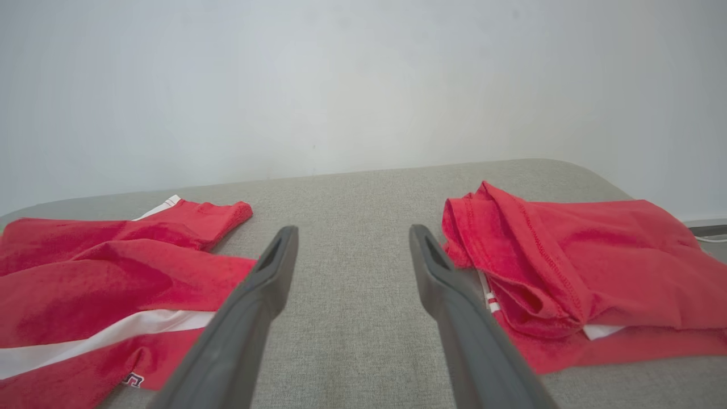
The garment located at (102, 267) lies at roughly 20.0cm from the camera.
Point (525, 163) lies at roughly 41.7cm from the camera.
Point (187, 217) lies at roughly 31.0cm from the camera.
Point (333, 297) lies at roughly 22.7cm from the camera.
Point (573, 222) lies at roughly 21.8cm from the camera.
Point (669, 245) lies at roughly 21.1cm from the camera.
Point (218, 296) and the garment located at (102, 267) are 8.8cm apart.
